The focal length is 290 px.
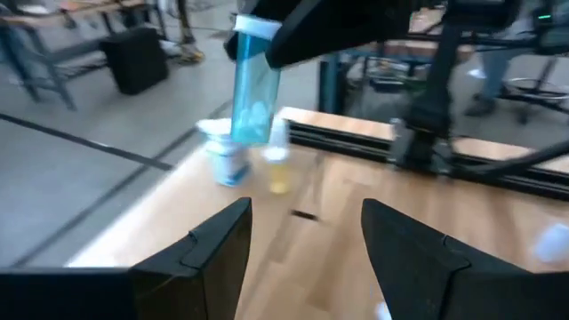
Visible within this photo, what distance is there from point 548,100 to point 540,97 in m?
0.071

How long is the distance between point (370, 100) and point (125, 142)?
209.1cm

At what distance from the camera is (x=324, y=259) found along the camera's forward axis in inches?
18.58

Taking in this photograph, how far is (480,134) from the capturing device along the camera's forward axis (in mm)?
2202

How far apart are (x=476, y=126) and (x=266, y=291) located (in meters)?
2.463

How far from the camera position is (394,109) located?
2.402 m

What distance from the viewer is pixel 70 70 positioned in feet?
10.268

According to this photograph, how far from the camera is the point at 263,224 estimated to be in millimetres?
344

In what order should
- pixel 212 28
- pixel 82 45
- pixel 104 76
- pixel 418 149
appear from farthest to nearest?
1. pixel 212 28
2. pixel 104 76
3. pixel 82 45
4. pixel 418 149

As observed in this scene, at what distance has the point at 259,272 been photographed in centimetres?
29.3

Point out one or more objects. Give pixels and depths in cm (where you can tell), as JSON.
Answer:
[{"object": "clear blue-green bottle", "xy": [252, 84]}, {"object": "small vial", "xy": [278, 169], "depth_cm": 36.3}, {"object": "white jar", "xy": [222, 160], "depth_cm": 37.5}]

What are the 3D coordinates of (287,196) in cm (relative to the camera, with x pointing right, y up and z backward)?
(0.2, -4.5, -37.8)

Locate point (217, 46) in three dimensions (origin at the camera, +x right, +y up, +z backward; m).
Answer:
(-1.046, 1.759, -4.359)

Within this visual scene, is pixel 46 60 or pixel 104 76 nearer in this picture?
pixel 46 60

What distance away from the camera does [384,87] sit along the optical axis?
247.1 cm

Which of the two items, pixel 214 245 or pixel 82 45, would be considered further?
pixel 82 45

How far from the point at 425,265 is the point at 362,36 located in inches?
4.89

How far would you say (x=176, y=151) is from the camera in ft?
7.194
